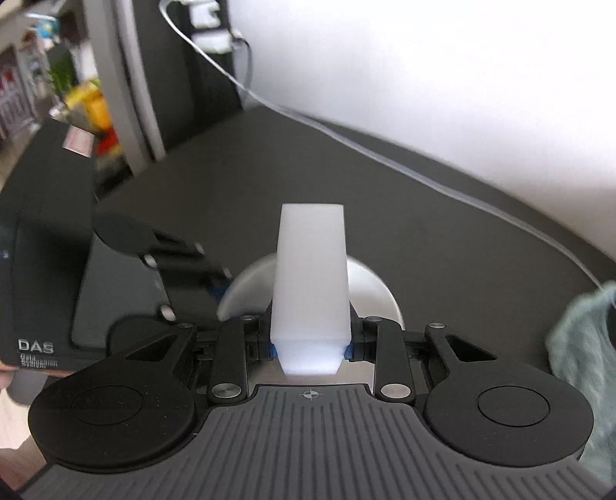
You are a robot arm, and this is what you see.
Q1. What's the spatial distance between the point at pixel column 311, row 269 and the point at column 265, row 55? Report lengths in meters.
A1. 0.471 meters

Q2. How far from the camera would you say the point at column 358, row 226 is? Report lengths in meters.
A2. 0.285 meters

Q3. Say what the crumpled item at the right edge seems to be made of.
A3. Soft fabric

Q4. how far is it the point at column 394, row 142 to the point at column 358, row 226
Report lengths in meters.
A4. 0.199 meters

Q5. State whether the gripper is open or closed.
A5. The gripper looks partly open, with its jaws on either side of a pale block.

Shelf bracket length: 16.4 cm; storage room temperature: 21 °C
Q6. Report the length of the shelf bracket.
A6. 16.4 cm

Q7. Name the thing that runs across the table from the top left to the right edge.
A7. It is a thin white cable.

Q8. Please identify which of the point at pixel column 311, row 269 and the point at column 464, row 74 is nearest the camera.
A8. the point at pixel column 311, row 269

